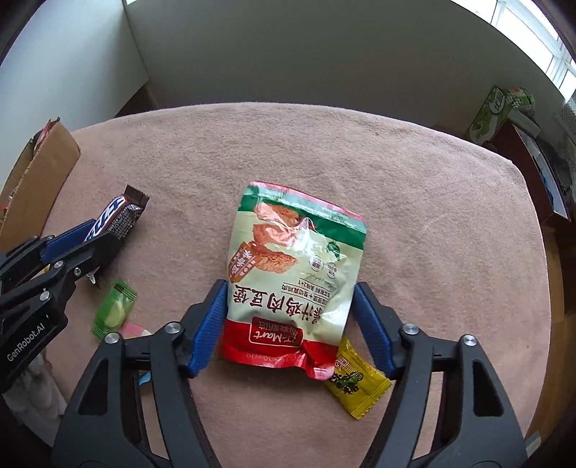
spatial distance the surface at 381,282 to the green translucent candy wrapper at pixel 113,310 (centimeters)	17
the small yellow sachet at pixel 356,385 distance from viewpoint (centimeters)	9
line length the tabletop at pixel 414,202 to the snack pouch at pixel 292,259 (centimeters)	10
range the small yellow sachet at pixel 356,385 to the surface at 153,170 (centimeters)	21
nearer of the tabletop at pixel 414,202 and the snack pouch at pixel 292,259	snack pouch
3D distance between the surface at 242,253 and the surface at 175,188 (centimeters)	9
